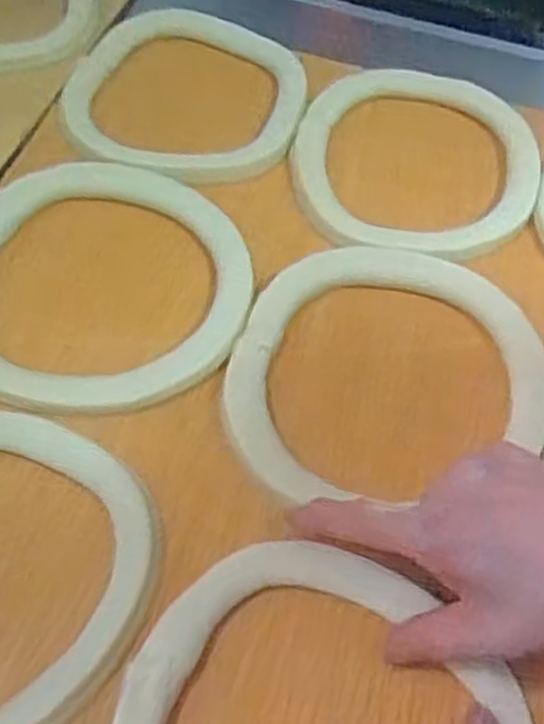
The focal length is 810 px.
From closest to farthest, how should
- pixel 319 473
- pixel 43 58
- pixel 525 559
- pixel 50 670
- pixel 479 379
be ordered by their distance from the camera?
pixel 525 559 → pixel 50 670 → pixel 319 473 → pixel 479 379 → pixel 43 58

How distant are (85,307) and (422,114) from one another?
0.295 metres

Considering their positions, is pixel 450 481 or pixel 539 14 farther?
pixel 539 14

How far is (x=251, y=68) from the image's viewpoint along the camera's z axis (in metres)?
0.613

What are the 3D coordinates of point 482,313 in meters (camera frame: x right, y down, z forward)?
(0.126, -0.029, 0.488)

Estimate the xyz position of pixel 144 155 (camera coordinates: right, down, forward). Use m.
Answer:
(-0.085, -0.138, 0.535)

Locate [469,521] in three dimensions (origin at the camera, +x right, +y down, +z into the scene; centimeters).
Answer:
(7.9, 6.4, 32.9)

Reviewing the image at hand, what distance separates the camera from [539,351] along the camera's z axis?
1.542 feet

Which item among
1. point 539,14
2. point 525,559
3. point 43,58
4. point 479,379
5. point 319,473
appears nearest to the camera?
point 525,559

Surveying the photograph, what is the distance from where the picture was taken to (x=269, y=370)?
45.0 centimetres

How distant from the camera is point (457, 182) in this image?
591mm

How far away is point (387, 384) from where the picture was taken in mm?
457

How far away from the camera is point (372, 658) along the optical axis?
371 mm

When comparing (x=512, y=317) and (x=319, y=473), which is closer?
(x=319, y=473)

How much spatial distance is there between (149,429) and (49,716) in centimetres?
14.8

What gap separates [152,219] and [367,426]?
0.646 feet

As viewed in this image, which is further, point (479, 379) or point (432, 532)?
point (479, 379)

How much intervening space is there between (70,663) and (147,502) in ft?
0.272

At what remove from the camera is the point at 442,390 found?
18.11 inches

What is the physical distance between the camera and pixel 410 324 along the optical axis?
1.577ft

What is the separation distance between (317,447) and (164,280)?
147 millimetres

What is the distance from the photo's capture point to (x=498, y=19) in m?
2.046

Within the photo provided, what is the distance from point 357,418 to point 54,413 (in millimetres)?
165
